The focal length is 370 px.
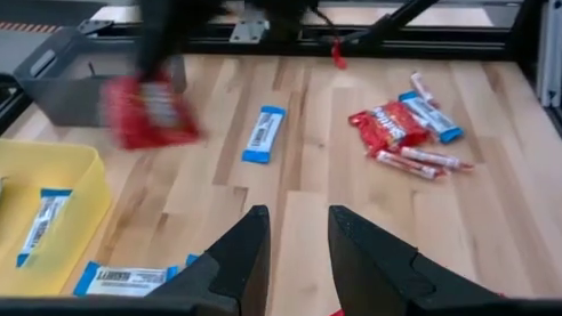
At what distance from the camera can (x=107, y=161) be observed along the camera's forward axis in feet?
1.479

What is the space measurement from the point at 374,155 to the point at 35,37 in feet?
9.649

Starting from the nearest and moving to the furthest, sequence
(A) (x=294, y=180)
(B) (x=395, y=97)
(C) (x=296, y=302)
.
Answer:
1. (C) (x=296, y=302)
2. (A) (x=294, y=180)
3. (B) (x=395, y=97)

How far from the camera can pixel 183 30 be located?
0.240 metres

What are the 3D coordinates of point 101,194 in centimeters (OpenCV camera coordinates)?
(-18.9, 3.8, 38.0)

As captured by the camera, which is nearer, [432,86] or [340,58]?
[432,86]

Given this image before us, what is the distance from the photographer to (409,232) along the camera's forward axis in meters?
0.370

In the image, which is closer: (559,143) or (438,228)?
(438,228)

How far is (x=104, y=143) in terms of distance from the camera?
473mm

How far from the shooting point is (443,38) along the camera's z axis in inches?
23.60

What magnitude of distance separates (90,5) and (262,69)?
295.9 cm

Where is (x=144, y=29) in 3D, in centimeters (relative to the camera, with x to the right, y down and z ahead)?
(-8.9, -8.4, 23.6)

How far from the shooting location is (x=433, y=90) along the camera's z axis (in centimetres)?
53.0

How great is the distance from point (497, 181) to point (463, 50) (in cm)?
25.4

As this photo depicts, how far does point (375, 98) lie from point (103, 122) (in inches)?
14.70

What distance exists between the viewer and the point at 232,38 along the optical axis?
611 mm

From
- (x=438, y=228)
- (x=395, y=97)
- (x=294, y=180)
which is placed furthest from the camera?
(x=395, y=97)

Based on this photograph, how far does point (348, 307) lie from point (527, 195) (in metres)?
0.392

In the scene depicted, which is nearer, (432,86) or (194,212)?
(194,212)

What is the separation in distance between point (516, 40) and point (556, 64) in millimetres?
78

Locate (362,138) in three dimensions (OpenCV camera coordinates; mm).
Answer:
(101, -24, 463)

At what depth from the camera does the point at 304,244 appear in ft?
1.191

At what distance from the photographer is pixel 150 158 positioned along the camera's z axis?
1.483 ft
